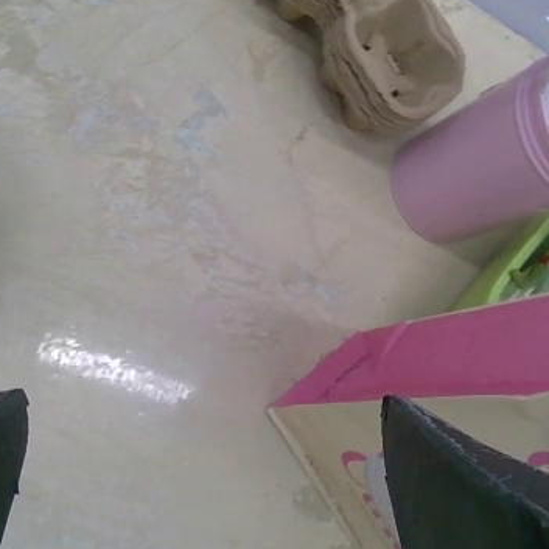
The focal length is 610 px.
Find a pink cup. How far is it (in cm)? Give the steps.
Position in the image: (490, 167)
Edge pixels: (488, 91), (541, 211)
Apparent span = √((541 - 488)² + (211 - 91)²) = 131 px
True span ≈ 9.7 cm
Depth = focal length × true span / apparent span = 610 × 9.7 / 131 = 45.2 cm
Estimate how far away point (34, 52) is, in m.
0.424
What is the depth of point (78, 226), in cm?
41.8
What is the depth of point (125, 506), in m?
0.403
